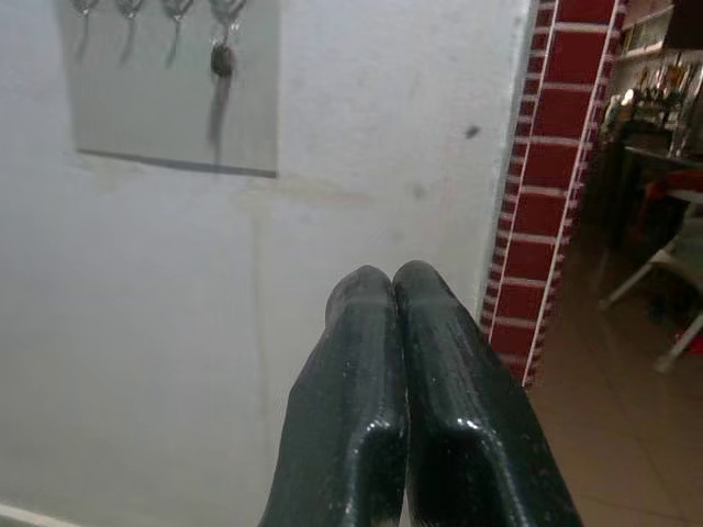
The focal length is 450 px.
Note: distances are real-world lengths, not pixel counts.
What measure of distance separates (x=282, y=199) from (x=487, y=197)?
9.46 inches

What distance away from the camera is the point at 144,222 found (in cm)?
61.4

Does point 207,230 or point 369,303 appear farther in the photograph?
point 207,230

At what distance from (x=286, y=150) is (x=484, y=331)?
1.029ft

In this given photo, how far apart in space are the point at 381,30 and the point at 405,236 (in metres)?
0.224

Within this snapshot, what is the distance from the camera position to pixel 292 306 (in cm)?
60.3

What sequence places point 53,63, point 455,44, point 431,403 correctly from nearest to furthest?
point 431,403 → point 455,44 → point 53,63

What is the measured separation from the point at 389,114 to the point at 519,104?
0.438 ft

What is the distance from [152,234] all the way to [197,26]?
27.4 cm

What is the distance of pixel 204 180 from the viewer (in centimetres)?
56.8

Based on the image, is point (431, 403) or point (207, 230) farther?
point (207, 230)

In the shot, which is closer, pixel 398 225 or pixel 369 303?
pixel 369 303

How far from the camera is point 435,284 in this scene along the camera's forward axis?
3.35 inches

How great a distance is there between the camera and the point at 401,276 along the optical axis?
93 mm

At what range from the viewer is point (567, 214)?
18.15 inches

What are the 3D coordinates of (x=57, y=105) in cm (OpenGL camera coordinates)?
(-37.8, 19.4, -58.4)

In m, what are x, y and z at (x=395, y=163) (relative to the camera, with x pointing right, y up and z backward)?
(0.052, 0.105, -0.507)

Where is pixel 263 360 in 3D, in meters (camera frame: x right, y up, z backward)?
(-0.125, -0.151, -0.646)

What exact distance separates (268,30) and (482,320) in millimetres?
402

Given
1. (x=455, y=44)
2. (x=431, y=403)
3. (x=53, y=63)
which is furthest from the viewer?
(x=53, y=63)

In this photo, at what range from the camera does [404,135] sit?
1.627 feet

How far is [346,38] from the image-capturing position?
47.7 centimetres

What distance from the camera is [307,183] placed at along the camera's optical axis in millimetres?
539
